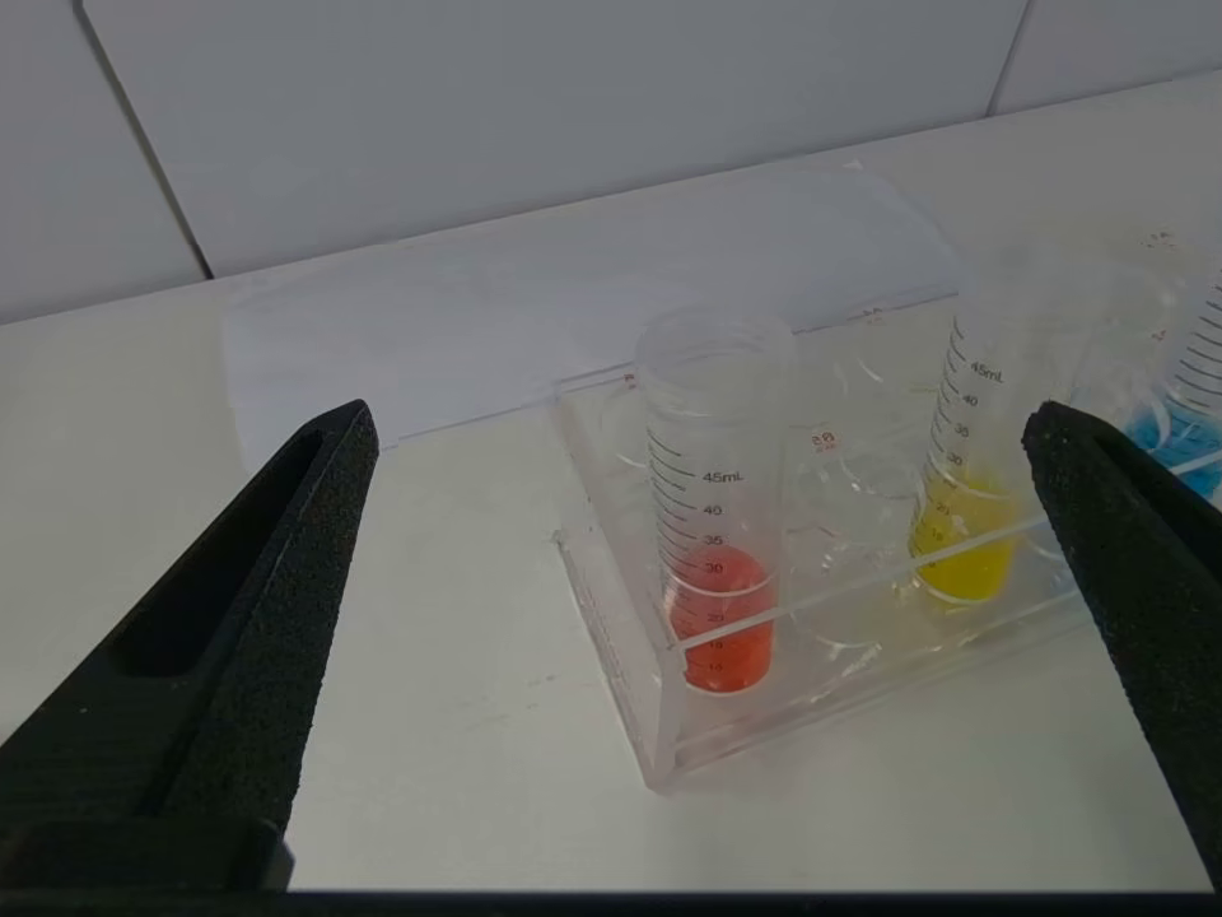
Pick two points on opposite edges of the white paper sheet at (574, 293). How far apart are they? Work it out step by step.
Actual span ≈ 30.6 cm
Edges: (229, 387), (909, 203)
Apparent span = √((909 - 229)² + (387 - 203)²) = 704 px
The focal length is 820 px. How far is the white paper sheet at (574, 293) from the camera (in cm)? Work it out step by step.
Depth = focal length · actual span / apparent span = 820 · 30.6 / 704 = 35.6 cm
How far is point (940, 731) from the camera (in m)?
0.236
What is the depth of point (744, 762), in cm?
23.0
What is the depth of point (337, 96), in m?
0.315
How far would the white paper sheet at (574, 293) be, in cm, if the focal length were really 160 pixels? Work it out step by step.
Depth = focal length · actual span / apparent span = 160 · 30.6 / 704 = 7.0 cm
